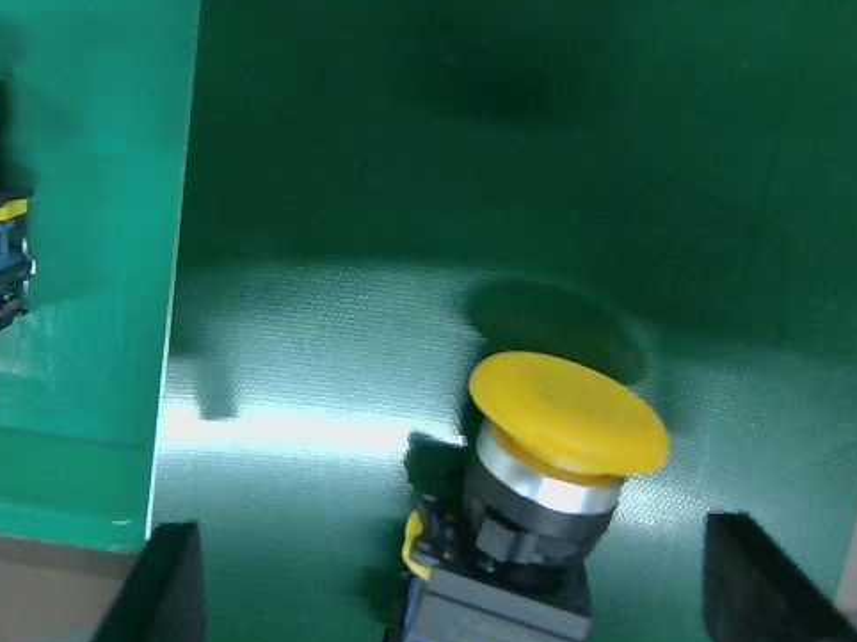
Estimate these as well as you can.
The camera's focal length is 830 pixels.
Operator: Which direction, left or right, aligns the end effector with the yellow button located at [569, 417]?
Robot: right
Operator: Which one, up or down in the camera frame, makes the tool point straight at the yellow button located at [569, 417]?
Robot: up
